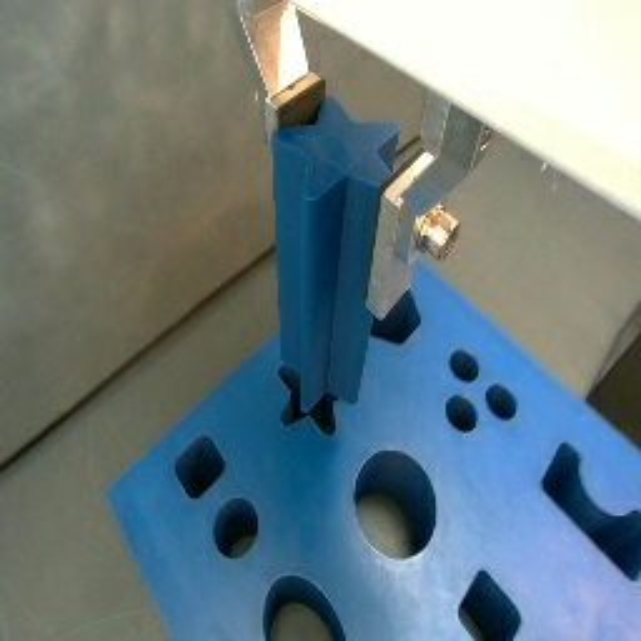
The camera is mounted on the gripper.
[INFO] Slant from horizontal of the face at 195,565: 1°
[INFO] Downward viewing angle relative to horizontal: 51°
